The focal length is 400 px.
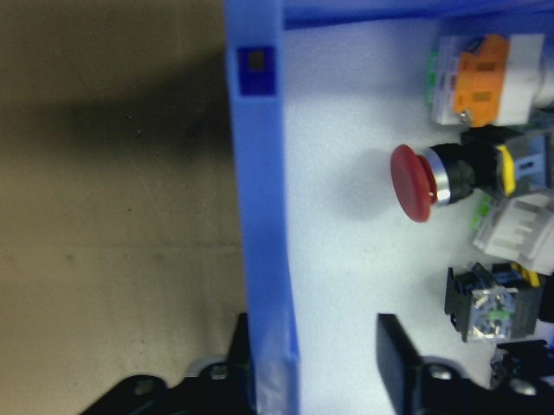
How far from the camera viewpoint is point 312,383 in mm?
303

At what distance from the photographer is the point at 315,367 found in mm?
297

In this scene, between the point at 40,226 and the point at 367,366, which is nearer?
the point at 40,226

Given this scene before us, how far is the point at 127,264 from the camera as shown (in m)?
0.266

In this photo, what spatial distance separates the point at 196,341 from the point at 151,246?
0.080 m

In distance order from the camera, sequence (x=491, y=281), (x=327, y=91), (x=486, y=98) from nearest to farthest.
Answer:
1. (x=486, y=98)
2. (x=327, y=91)
3. (x=491, y=281)

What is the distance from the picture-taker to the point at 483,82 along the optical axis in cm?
18.9

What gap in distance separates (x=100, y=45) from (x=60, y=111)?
0.046 meters

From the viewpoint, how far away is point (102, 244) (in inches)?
10.24

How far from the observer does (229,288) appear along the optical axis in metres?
0.273

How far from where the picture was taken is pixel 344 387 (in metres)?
0.305

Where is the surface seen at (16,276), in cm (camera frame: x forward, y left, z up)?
(26.8, 17.7, -4.6)

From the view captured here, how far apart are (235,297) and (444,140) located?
167 millimetres

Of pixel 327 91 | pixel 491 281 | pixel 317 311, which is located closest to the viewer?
pixel 327 91

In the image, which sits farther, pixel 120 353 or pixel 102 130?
pixel 120 353

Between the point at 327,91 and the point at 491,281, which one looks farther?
the point at 491,281

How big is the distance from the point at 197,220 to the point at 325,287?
9.6 cm

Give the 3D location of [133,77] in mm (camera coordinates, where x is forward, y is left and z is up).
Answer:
(223, 82, 73)

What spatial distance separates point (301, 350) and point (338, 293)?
0.178 ft

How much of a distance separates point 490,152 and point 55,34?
234 mm

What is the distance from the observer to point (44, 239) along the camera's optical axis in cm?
25.8

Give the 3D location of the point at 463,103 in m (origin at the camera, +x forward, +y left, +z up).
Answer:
(0.194, -0.088, 0.051)

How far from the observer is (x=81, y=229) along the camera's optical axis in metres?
0.256
